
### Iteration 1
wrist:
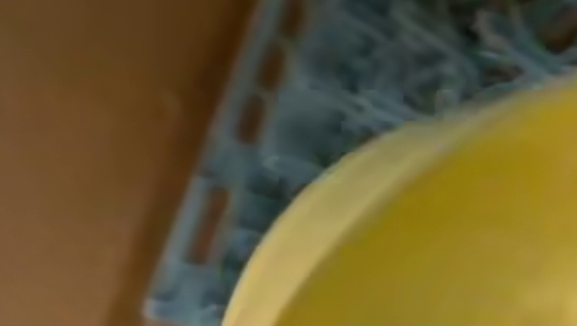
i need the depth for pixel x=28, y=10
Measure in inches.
20.6 inches
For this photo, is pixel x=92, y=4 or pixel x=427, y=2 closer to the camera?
Pixel x=427, y=2
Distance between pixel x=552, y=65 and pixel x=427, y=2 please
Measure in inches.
3.6 inches

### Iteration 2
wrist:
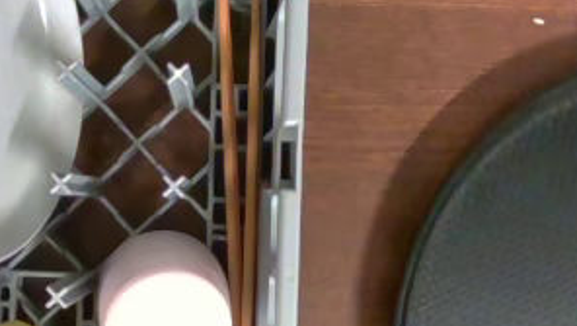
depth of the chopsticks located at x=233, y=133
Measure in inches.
14.5 inches
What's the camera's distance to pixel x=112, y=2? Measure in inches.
14.8 inches
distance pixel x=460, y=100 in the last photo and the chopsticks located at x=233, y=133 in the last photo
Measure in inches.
5.8 inches
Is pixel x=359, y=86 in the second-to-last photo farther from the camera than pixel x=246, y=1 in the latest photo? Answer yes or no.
Yes
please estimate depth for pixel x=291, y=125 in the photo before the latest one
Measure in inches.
17.6 inches
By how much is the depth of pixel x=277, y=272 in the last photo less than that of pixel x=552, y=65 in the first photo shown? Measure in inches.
3.4 inches
